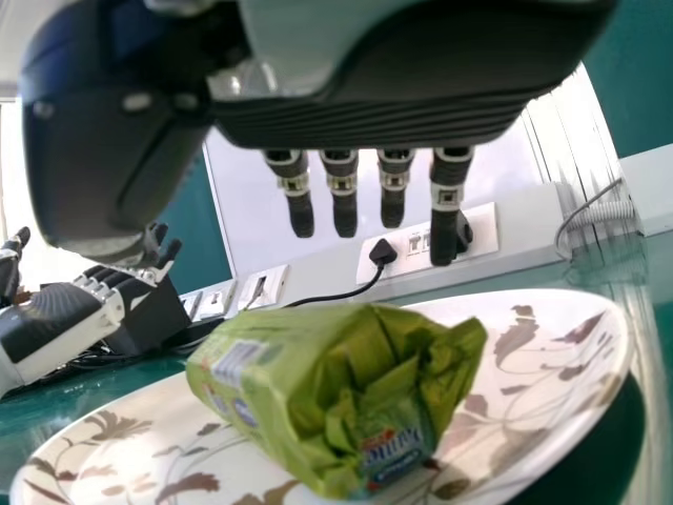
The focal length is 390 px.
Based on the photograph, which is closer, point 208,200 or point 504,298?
point 504,298

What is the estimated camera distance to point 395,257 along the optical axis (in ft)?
1.973

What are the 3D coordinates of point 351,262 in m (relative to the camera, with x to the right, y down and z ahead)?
(-0.012, 0.016, 0.663)

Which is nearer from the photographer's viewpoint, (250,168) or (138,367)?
(138,367)

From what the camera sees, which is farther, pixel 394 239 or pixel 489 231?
pixel 394 239

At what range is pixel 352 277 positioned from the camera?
63.8 cm

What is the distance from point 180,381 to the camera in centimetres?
26.2

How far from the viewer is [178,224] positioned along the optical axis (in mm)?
1018

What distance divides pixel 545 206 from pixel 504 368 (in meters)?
0.403

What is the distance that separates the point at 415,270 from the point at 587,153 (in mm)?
302

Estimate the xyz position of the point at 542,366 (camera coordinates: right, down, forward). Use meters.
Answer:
(0.073, 0.045, 0.146)

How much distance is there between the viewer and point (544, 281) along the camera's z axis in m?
0.392

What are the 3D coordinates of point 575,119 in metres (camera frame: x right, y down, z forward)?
(0.313, -0.193, 0.505)

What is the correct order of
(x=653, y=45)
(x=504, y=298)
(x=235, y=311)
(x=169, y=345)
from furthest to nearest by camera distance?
(x=235, y=311) → (x=169, y=345) → (x=653, y=45) → (x=504, y=298)

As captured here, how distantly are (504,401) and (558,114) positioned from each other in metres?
0.524

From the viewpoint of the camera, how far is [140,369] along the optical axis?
0.482 metres

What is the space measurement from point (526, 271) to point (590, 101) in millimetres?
273

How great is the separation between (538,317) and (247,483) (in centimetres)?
17.1

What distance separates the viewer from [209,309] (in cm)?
87.3

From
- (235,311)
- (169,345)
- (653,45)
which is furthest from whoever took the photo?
(235,311)

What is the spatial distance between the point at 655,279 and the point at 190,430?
0.317m

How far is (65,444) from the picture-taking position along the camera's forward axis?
0.485ft

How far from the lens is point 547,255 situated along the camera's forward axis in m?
0.456
